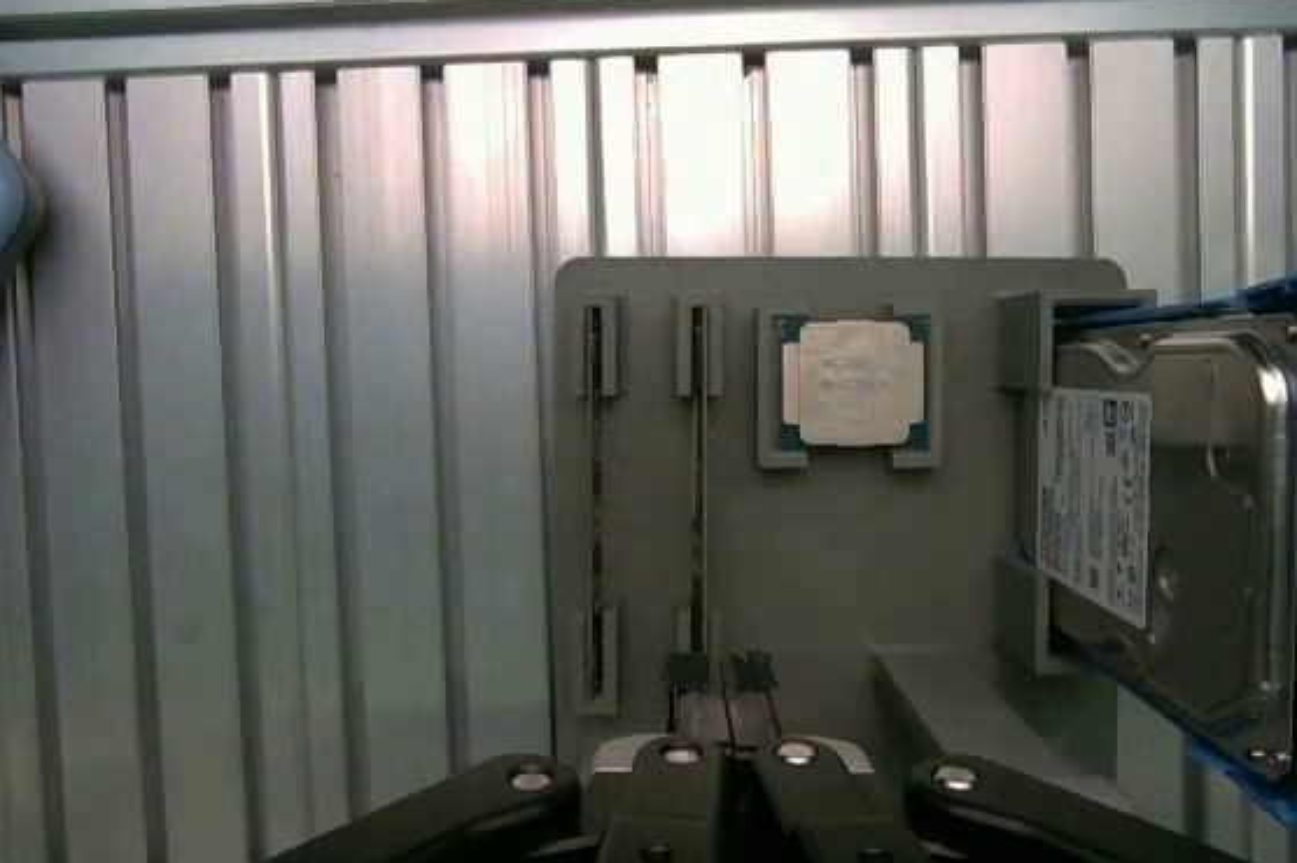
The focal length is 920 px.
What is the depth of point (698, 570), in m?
0.328
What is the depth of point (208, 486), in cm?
34.3
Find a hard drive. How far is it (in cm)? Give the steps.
Pixel: (1207, 563)
Edges: (1183, 320), (1220, 750)
Span in pixels = sqrt((1220 - 1183)**2 + (750 - 320)**2) = 432 px
True span ~ 10.2 cm
Distance from the camera = focal length * true span / span in pixels = 920 * 10.2 / 432 = 21.7 cm
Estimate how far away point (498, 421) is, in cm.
34.1
